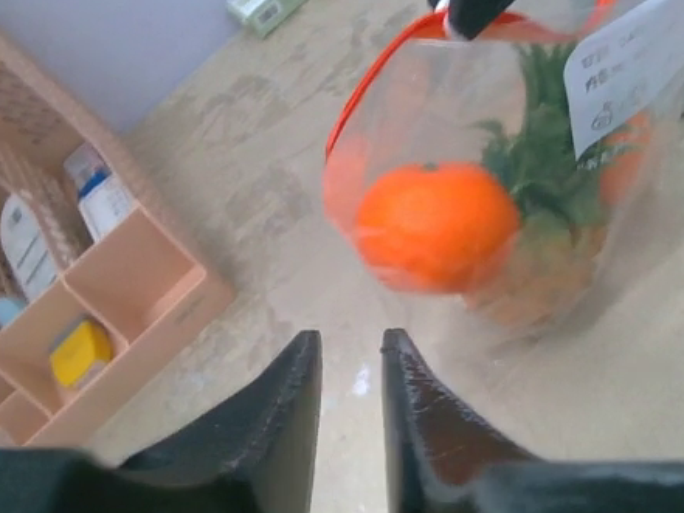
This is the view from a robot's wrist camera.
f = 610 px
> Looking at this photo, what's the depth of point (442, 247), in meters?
Approx. 0.25 m
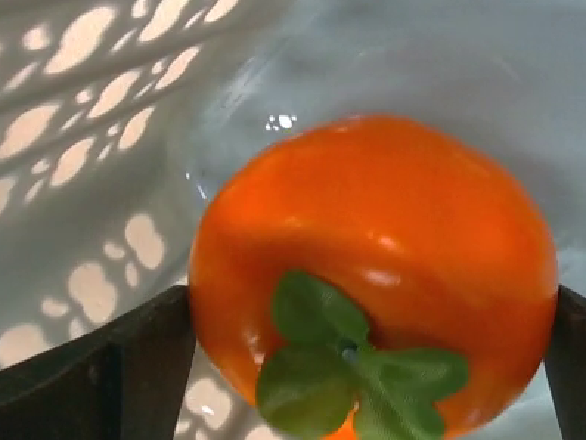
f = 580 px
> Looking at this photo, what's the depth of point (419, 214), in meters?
Approx. 0.11 m
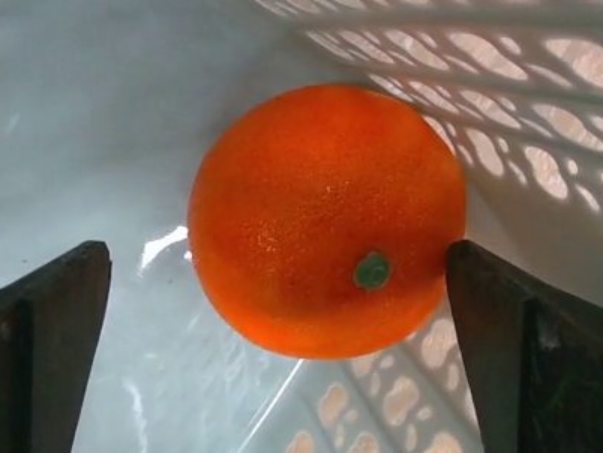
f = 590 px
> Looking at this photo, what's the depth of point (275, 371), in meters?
Approx. 0.22 m
